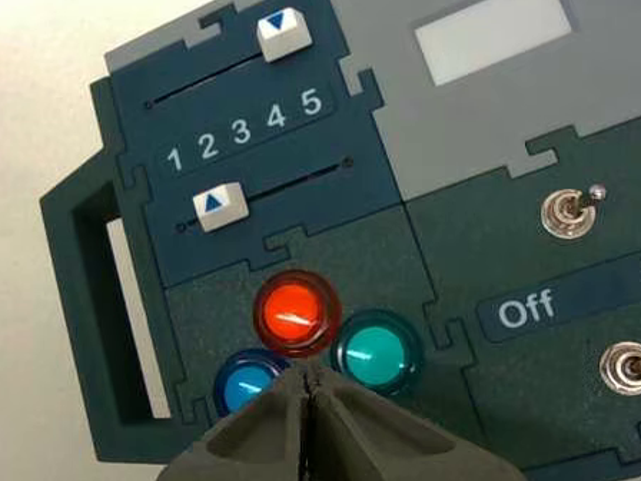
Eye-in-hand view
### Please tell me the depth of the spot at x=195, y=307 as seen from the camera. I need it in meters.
0.232 m

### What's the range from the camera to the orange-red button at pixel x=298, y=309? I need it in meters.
0.218 m

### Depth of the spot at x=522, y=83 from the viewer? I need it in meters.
0.221 m

